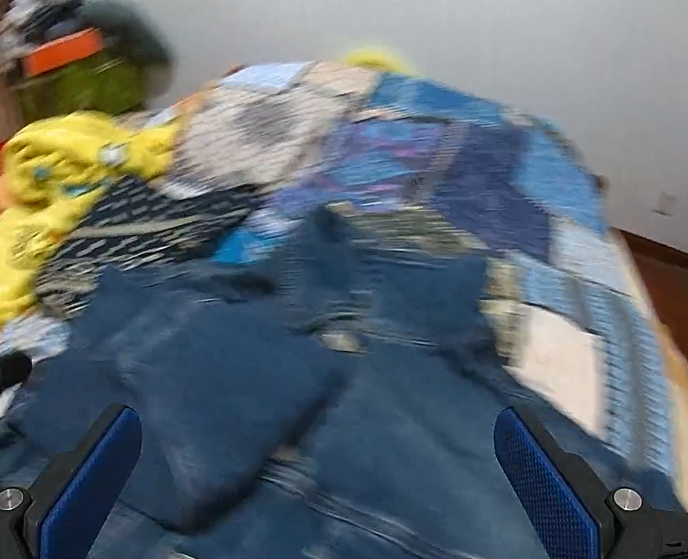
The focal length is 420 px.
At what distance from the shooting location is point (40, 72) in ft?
3.565

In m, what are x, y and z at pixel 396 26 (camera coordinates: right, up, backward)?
(0.198, 0.888, -1.278)

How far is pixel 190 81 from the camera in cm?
158.6

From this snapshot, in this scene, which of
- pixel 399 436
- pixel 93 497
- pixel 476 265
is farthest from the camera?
pixel 476 265

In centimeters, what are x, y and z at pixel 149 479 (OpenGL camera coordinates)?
(-12.5, -13.0, -23.0)

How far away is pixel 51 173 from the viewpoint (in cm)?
49.1

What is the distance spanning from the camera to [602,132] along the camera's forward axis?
1284mm

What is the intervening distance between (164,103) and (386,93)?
4.507ft

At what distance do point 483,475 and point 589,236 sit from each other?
48.2 centimetres

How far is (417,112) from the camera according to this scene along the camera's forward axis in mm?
685

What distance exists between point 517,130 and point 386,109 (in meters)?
0.243

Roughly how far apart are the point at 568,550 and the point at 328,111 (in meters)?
0.703

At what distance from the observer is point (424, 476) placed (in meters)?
0.257

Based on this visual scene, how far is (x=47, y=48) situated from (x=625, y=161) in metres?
2.173

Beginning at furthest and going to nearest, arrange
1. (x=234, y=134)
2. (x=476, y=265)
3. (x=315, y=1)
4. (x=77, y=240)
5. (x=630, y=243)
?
(x=630, y=243), (x=315, y=1), (x=234, y=134), (x=77, y=240), (x=476, y=265)

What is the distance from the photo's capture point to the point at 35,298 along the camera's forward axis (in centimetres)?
40.4

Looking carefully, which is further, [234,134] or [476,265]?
[234,134]

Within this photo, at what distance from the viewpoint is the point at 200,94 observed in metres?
0.676

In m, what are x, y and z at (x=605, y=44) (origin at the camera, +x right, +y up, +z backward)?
(0.917, 0.811, -1.077)

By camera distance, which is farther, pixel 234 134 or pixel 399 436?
pixel 234 134

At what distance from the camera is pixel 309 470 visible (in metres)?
0.250

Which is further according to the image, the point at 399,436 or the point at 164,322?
the point at 164,322

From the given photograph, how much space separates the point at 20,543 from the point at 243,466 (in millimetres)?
211
